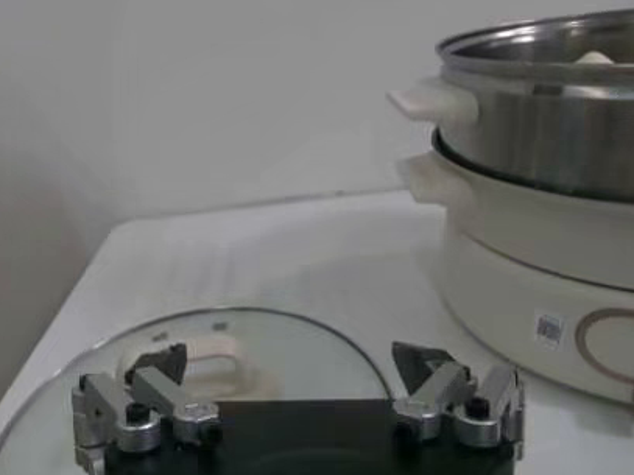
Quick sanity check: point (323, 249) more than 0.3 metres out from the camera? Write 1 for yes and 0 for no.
1
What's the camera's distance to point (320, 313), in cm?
~47.8 centimetres.
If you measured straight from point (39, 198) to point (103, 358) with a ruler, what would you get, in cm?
~37.6 centimetres.
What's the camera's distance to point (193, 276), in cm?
~55.9 centimetres.
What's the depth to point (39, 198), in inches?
~27.3 inches.
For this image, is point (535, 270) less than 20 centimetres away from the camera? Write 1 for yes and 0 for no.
0
